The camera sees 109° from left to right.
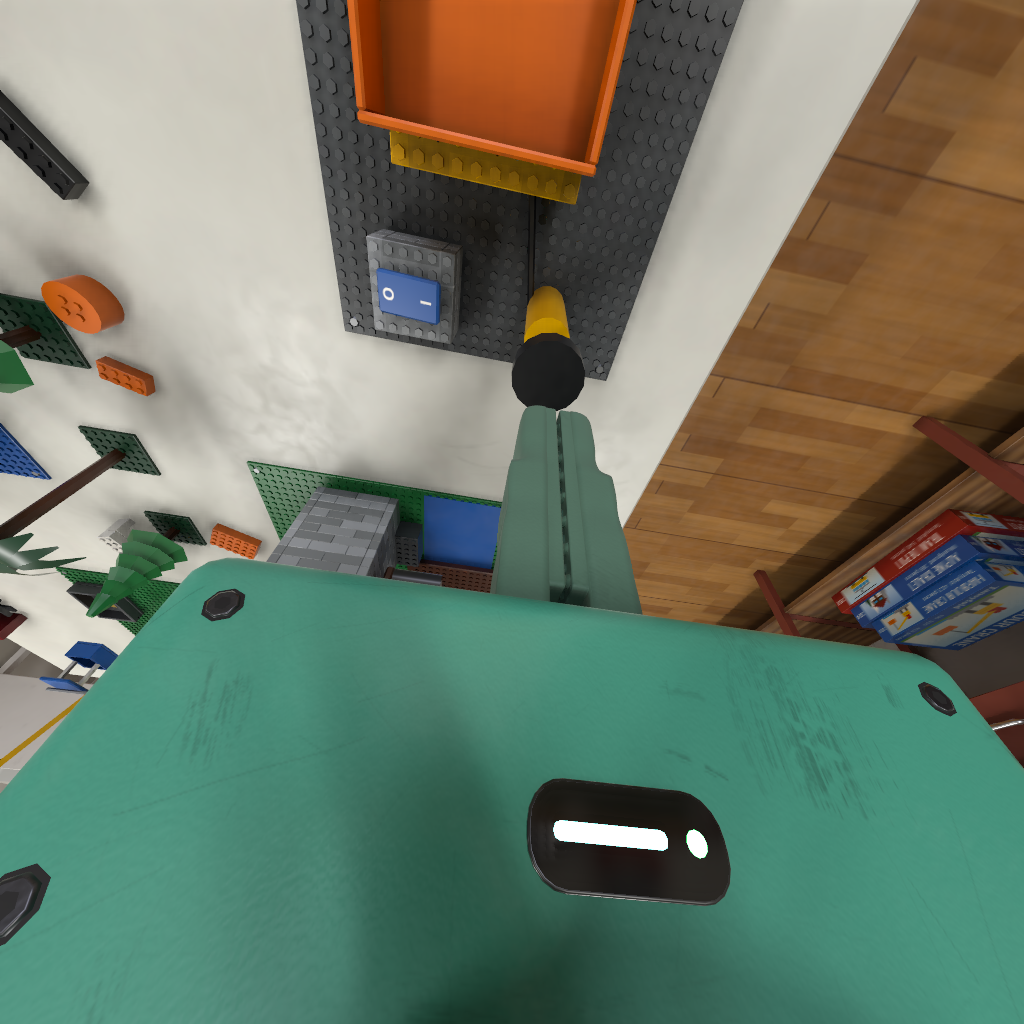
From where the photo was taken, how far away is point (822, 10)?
0.15 metres

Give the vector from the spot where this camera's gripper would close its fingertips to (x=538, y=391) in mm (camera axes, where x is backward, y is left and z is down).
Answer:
(-21, 3, -14)

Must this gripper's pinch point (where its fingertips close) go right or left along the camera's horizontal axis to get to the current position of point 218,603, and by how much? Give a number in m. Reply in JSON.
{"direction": "left", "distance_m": 0.049}

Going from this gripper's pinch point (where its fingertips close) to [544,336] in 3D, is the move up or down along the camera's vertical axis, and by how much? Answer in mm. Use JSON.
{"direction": "up", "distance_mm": 34}

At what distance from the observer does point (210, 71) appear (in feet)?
0.58

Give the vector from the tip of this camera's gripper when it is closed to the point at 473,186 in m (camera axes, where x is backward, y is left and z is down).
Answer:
(-0.057, 0.036, -0.138)

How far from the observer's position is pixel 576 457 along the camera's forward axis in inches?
3.93

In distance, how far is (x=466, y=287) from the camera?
23.1cm

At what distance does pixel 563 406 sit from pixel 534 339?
31mm

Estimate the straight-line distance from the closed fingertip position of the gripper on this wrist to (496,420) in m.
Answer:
0.17

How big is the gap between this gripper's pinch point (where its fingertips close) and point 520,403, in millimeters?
157

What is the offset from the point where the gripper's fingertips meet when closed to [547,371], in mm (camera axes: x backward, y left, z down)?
(-14, -1, -21)

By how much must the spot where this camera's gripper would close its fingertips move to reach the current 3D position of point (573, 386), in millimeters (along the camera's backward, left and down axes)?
(-18, -12, -16)

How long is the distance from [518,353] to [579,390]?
3.1 cm

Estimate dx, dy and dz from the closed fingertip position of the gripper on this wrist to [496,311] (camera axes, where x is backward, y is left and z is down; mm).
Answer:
(-101, 25, -94)

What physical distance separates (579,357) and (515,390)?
3.0cm

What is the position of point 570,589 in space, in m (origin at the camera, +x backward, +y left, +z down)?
(-0.070, -0.011, 0.015)

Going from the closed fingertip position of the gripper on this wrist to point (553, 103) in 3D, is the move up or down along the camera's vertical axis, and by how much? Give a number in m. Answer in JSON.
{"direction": "up", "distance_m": 0.112}

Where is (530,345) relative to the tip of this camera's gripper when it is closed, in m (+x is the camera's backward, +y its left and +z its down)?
(-0.008, 0.007, -0.029)

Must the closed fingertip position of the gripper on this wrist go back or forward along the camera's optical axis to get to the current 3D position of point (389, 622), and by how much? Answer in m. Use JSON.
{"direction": "back", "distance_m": 0.095}
